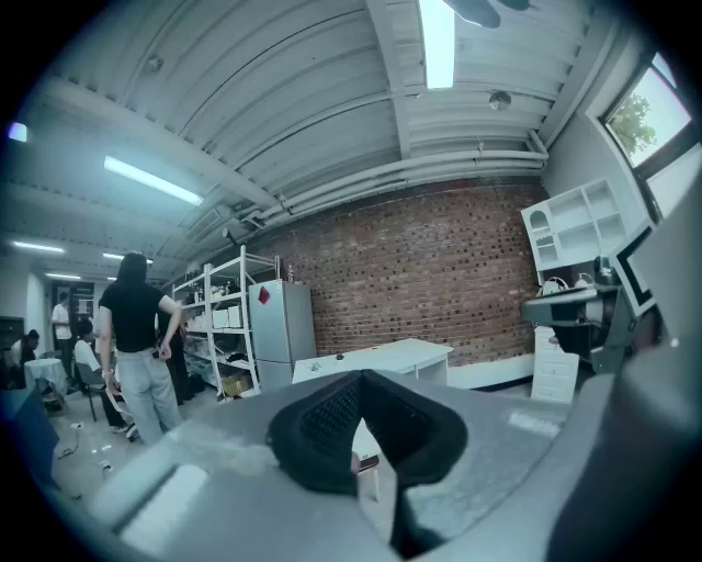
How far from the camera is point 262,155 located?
146.9 cm

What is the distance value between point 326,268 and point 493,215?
7.089 feet

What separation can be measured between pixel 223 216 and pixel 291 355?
2.248 m

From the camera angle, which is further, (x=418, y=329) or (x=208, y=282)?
(x=208, y=282)

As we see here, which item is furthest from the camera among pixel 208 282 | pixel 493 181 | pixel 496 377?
pixel 208 282

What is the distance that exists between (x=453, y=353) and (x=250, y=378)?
2614mm

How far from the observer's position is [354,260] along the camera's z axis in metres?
2.020

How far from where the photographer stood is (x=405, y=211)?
73.22 inches

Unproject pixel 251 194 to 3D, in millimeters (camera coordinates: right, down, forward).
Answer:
(-1376, -1195, 1840)

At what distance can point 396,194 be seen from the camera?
6.250ft

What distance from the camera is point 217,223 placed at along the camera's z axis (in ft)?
7.055

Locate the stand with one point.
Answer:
(371,474)

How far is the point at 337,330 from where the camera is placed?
80.09 inches

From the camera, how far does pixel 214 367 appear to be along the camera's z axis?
1828mm

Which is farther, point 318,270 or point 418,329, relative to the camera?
point 318,270

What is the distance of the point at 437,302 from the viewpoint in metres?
1.693

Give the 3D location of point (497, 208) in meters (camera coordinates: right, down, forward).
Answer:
(1.686, -0.907, 1.502)

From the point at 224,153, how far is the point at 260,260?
4.575 feet
